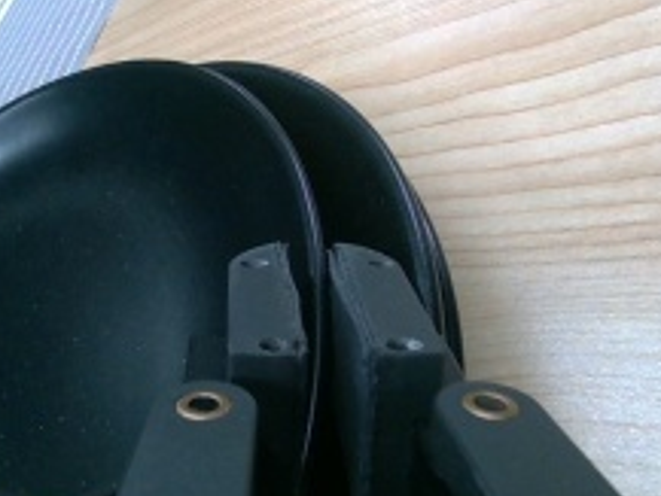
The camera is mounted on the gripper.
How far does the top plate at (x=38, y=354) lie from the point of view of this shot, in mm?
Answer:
182 millimeters
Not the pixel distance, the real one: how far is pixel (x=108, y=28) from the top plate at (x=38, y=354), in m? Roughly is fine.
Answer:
0.21 meters
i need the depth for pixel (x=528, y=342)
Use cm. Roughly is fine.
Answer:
14 centimeters
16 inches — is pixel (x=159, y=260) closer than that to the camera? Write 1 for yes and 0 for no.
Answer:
1
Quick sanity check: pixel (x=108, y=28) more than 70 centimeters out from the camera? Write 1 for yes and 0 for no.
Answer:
0
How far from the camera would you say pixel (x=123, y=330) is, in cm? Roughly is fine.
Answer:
17 centimeters
